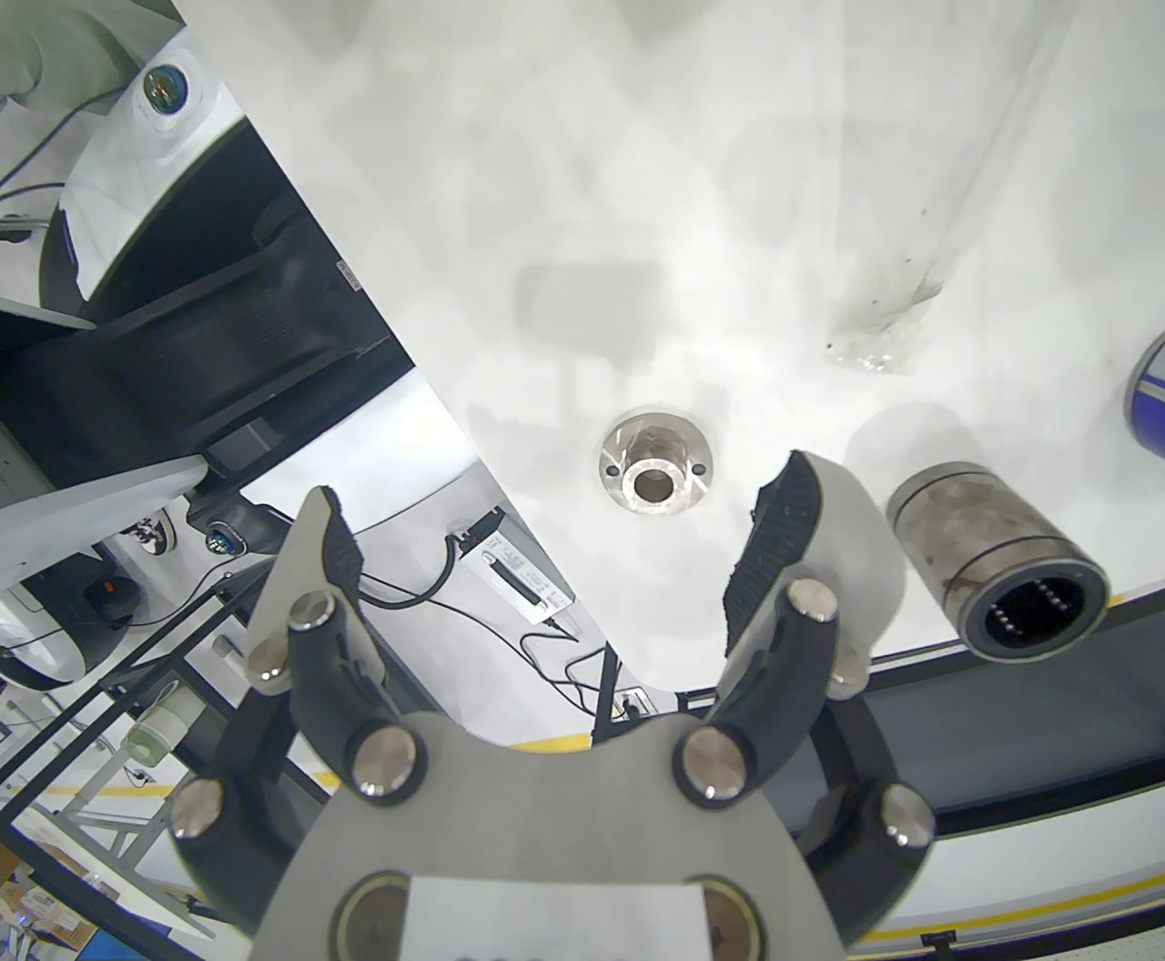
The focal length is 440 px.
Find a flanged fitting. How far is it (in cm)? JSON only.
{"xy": [655, 463], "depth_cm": 20.2}
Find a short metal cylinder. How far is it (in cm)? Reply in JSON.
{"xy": [997, 570], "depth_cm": 13.9}
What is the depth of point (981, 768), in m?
0.53
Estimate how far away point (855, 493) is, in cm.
9.1
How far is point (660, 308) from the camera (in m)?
0.19
